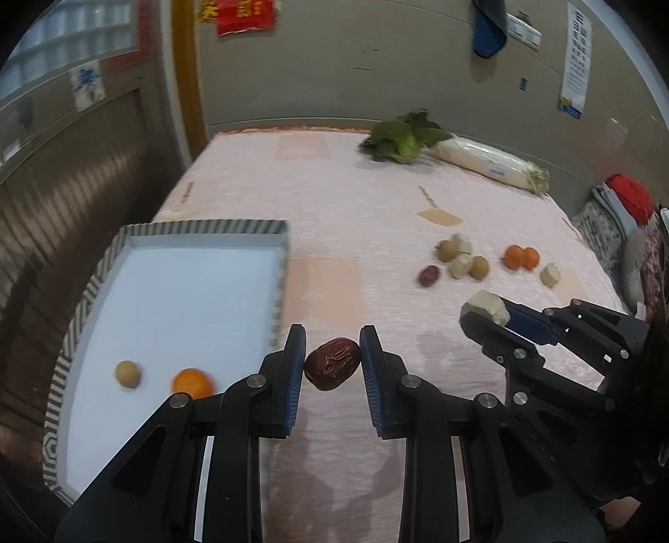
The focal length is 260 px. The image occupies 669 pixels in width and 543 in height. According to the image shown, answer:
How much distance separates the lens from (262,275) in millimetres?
259

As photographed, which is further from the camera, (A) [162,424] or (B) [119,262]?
(B) [119,262]

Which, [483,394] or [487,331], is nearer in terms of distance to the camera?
[483,394]

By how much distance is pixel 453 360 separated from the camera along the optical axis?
8.26 inches

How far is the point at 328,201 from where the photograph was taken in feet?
1.157

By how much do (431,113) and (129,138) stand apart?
81.9 cm

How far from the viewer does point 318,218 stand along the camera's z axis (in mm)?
327

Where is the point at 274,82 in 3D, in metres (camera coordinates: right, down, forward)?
(-0.157, -0.532, 0.566)

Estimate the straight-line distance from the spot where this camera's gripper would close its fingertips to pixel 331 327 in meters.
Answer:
0.097

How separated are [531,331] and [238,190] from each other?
39.7cm

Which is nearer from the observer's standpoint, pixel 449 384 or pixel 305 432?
pixel 305 432

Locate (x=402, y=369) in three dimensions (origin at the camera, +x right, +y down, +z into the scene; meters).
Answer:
(0.026, 0.036, 0.088)

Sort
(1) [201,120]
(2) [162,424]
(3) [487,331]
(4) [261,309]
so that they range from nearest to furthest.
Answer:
(2) [162,424], (3) [487,331], (4) [261,309], (1) [201,120]

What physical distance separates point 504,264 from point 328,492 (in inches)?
13.25

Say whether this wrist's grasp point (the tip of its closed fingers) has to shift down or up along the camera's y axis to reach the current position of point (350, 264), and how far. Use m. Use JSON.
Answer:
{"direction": "up", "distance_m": 0.043}

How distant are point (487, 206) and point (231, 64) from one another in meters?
0.730

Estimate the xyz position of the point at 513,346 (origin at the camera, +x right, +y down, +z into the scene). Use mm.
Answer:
(100, 41, 111)

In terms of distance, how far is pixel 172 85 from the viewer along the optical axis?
0.429 meters

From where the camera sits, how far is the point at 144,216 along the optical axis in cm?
46.5

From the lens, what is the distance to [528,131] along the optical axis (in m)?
0.646

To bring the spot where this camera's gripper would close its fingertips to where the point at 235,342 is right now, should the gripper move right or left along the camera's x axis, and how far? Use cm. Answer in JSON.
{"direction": "left", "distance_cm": 8.3}

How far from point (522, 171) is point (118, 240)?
73.2 cm

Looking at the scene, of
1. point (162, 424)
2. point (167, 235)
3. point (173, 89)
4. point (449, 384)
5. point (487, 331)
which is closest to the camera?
point (162, 424)

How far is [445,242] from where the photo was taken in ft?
0.935

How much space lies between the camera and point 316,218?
0.325m

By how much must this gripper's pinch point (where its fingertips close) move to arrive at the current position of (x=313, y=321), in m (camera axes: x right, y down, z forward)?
(-0.016, 0.010, 0.099)

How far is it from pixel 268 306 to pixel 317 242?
10.0cm
